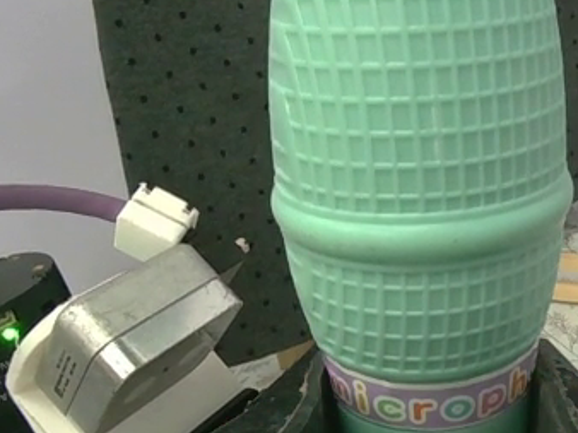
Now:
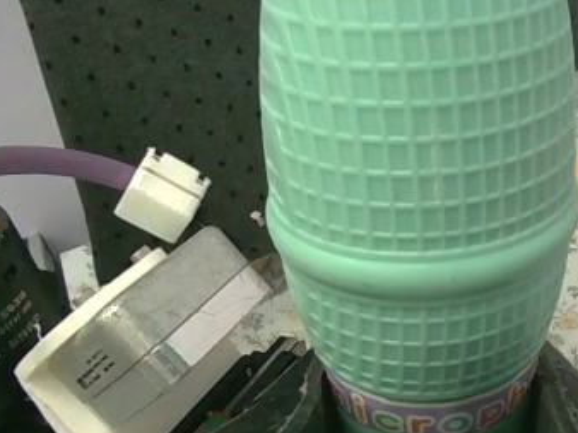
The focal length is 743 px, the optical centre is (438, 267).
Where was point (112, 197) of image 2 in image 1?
hidden
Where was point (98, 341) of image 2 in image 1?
moved
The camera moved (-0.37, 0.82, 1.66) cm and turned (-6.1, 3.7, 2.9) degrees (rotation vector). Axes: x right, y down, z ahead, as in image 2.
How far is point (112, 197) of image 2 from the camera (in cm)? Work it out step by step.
Match in image 1: hidden, so can't triangulate
Estimated depth ≈ 45.4 cm
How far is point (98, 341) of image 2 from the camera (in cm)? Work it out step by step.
Match in image 1: it moved, so can't triangulate
Estimated depth ≈ 16.9 cm
